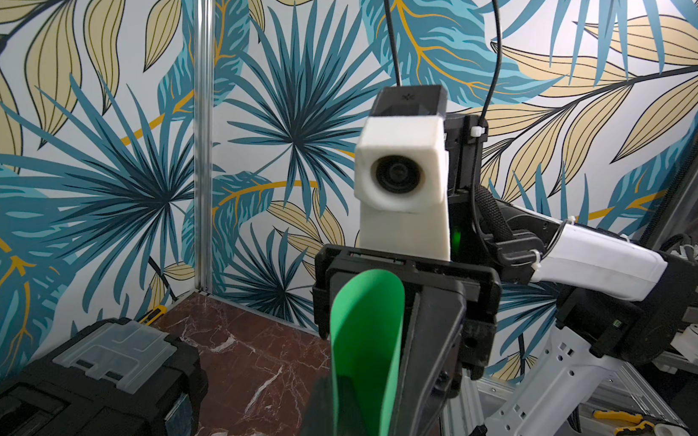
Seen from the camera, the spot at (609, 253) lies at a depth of 31.3 cm.
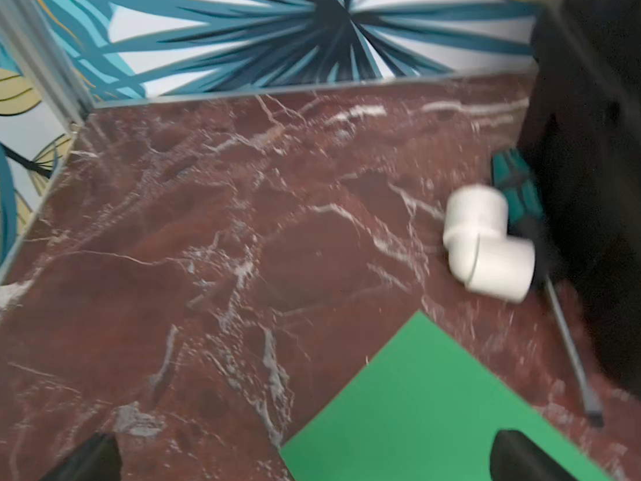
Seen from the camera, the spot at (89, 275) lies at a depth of 29.2 cm.
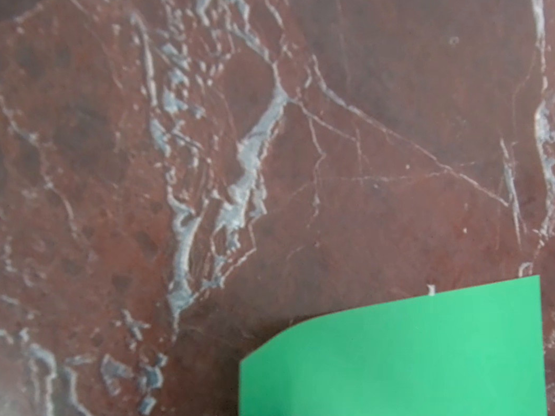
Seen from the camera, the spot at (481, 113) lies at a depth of 12.6 cm.
